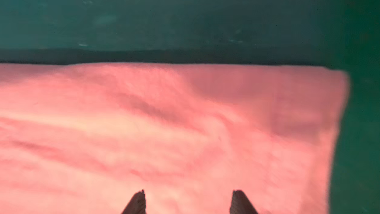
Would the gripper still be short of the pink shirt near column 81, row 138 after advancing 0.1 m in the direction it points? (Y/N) N.
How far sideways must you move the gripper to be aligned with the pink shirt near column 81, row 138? About 66 mm to the left.
